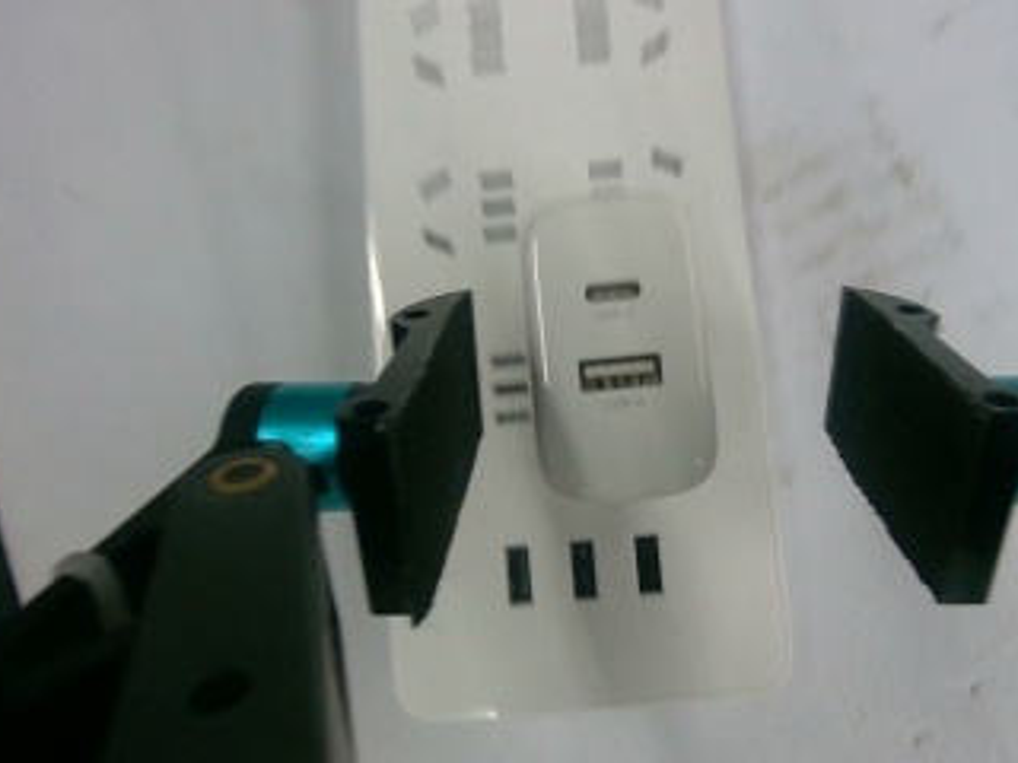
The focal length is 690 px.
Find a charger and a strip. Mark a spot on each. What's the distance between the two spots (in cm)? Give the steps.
Charger: at (621, 348), depth ~ 15.4 cm
Strip: at (564, 634), depth ~ 14.7 cm
Difference in the image plane ~ 6.2 cm
Depth difference = 15.4 - 14.7 = 0.7 cm
Straight-line distance = sqrt(difference in the image plane**2 + depth difference**2) = sqrt(6.2**2 + 0.7**2) = 6.2 cm
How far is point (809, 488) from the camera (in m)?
0.177
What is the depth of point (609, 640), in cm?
14.6
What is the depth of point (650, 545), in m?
0.148
